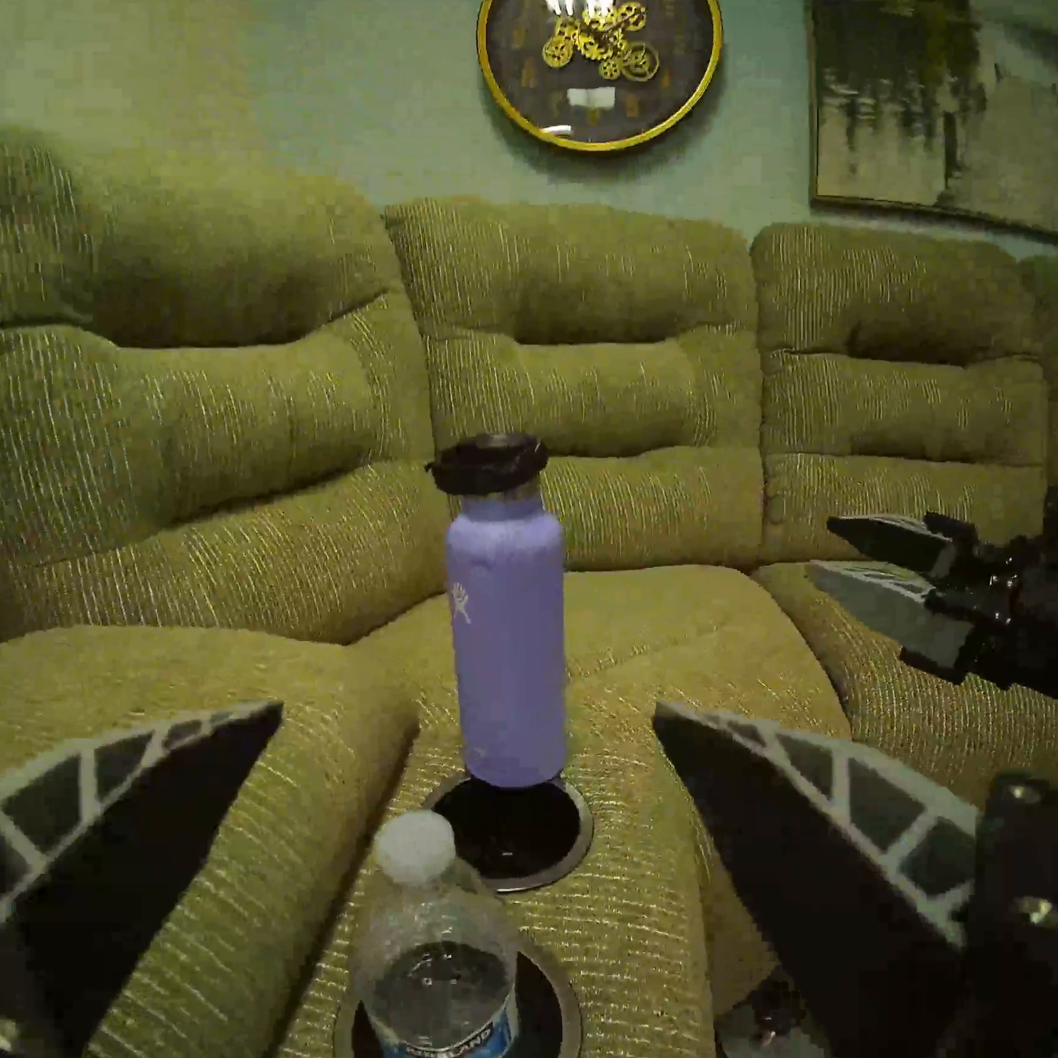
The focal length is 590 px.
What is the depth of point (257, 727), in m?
0.10
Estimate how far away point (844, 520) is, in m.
0.36
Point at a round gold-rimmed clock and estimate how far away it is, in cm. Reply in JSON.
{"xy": [597, 46], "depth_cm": 127.8}
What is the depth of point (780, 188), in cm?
134.2
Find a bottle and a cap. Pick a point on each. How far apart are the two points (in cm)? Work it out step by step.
Bottle: pixel (505, 538), depth ~ 34.1 cm
Cap: pixel (489, 463), depth ~ 32.6 cm
Gap across the image ~ 4.3 cm
Depth gap = 34.1 - 32.6 = 1.5 cm
Straight-line distance = sqrt(gap across the image**2 + depth gap**2) = sqrt(4.3**2 + 1.5**2) = 4.6 cm
